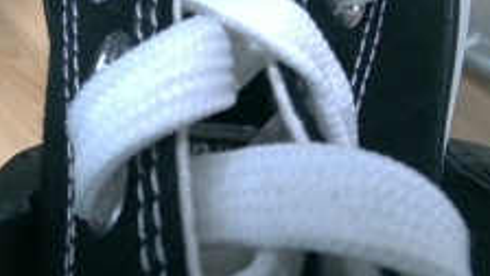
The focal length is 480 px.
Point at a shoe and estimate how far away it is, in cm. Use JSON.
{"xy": [257, 274], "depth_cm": 5.4}
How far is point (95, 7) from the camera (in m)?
0.062
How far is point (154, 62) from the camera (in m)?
0.055
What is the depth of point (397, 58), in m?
0.073
